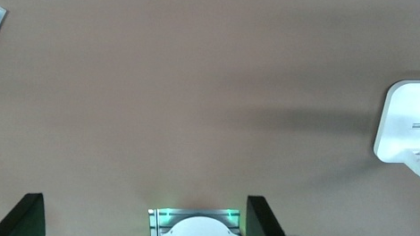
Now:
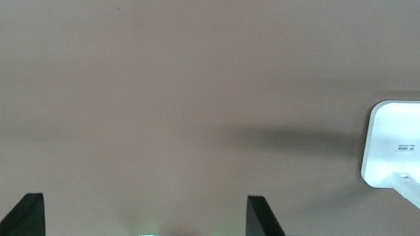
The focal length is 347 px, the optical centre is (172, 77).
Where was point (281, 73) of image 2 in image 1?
[299, 56]
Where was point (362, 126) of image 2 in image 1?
[377, 105]
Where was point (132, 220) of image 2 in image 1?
[151, 195]
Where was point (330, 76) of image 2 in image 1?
[348, 57]
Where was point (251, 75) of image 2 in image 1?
[269, 58]
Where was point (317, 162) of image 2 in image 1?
[331, 139]
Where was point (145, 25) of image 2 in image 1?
[161, 10]
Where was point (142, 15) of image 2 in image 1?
[158, 0]
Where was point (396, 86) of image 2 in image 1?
[414, 66]
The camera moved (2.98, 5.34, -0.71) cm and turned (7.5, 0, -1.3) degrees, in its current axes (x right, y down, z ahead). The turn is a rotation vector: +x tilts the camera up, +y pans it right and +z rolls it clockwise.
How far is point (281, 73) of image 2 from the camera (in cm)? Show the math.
In image 1: (299, 56)
Lens distortion: small
With the camera's turn undone = (299, 56) rotated by (-7.5, 0, 1.3) degrees = (299, 104)
Parallax in y = 104 - 73 = 31 px
Pixels from centre = 104 - 77 = 27 px
Depth = (focal length * move down - pixels from centre * move ahead) / parallax = (347 * 5.34 - 27 * (-0.71)) / 31 = (1852.98 - (-19.17)) / 31 = 1872.15 / 31 = 60.4 cm
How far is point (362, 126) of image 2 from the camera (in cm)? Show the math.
In image 1: (377, 105)
Lens distortion: small
With the camera's turn undone = (377, 105) rotated by (-7.5, 0, 1.3) degrees = (380, 156)
Parallax in y = 156 - 126 = 30 px
Pixels from centre = 156 - 77 = 79 px
Depth = (focal length * move down - pixels from centre * move ahead) / parallax = (347 * 5.34 - 79 * (-0.71)) / 30 = (1852.98 - (-56.09)) / 30 = 1909.07 / 30 = 63.6 cm
